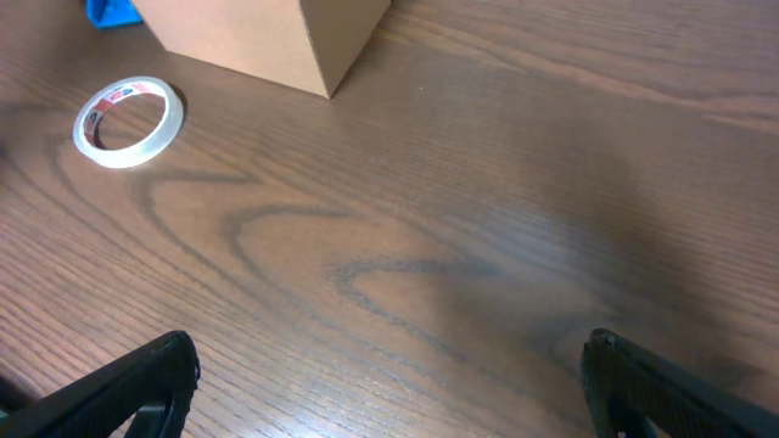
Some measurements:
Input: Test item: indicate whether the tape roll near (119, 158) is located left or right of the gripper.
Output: left
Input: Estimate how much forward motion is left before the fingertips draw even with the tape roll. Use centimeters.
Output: approx. 24.8 cm
